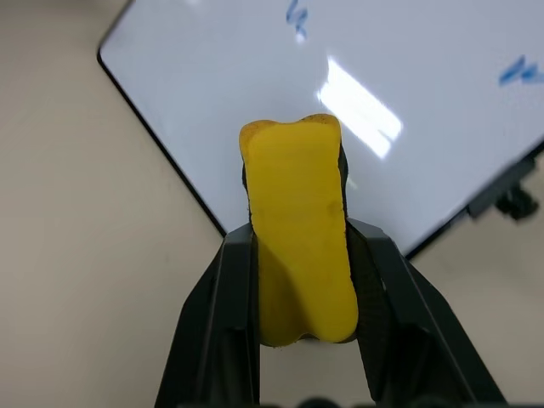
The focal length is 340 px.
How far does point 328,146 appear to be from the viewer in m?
0.095

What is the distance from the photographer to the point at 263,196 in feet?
0.300

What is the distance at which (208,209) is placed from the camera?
21.9 centimetres

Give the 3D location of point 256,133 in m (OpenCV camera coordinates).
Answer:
(-0.003, -0.020, 0.098)

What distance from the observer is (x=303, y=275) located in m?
0.084

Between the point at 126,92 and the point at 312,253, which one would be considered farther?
the point at 126,92

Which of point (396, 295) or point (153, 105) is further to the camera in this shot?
point (153, 105)

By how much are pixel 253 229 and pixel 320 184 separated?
0.022m

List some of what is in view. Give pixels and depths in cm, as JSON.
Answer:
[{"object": "eraser", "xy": [298, 230], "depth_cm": 8.7}]

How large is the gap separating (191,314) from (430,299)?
4.7cm

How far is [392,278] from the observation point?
6.9 centimetres

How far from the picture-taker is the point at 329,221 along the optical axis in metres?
0.087

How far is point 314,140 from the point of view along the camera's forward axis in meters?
0.096

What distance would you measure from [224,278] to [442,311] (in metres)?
0.044

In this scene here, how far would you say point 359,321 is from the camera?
8.1 centimetres

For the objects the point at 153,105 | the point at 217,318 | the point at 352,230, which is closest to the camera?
the point at 217,318

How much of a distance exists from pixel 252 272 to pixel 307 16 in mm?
174

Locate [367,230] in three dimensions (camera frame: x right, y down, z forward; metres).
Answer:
(0.026, 0.007, 0.086)
